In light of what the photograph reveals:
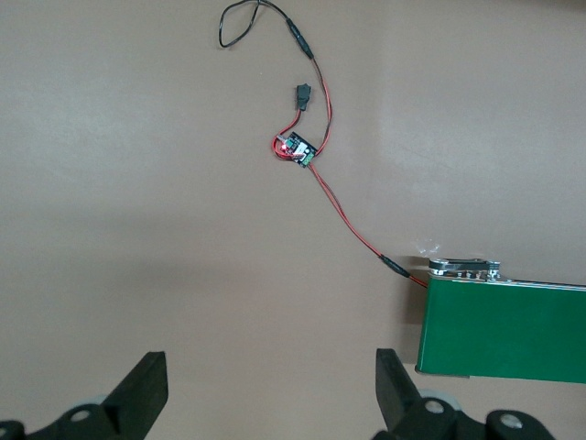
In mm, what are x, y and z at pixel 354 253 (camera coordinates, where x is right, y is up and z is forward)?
(97, -49, 586)

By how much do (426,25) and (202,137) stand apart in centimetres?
38.6

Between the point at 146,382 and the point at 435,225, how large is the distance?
0.538 meters

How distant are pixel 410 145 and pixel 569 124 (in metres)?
0.259

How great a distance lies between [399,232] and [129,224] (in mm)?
440

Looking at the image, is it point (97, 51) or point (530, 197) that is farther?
point (530, 197)

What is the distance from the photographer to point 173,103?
54.8cm

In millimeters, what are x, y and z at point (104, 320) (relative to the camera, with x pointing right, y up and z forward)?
(-321, -162, 591)

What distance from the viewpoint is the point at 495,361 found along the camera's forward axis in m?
0.541

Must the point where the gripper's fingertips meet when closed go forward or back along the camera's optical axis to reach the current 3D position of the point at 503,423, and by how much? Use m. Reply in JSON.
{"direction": "back", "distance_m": 0.069}

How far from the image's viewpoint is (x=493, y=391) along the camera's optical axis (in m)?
0.623

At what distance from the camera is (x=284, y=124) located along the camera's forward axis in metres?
0.556

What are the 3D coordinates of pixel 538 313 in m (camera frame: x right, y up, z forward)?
(0.369, -0.135, 0.533)

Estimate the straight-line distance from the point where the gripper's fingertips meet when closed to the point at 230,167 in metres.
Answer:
0.437

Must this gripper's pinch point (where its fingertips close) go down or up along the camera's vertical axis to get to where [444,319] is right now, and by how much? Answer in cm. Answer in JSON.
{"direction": "down", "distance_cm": 8.3}

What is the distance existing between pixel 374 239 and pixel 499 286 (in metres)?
0.196

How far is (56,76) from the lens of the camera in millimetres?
539

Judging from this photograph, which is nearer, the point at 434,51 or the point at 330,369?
the point at 434,51

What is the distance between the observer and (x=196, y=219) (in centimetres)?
57.3

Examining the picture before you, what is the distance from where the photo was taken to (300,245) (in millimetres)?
582

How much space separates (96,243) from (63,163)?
135 mm

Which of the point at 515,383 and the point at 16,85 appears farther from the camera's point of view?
the point at 515,383

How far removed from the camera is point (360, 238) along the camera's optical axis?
1.910ft

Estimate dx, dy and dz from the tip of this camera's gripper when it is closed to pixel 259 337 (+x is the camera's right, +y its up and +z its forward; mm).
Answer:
(-51, -131, 437)

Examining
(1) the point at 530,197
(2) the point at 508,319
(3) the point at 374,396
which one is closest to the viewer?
(2) the point at 508,319

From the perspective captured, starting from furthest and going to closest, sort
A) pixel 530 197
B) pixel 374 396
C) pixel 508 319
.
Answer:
pixel 374 396
pixel 530 197
pixel 508 319

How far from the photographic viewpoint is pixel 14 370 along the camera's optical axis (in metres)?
0.599
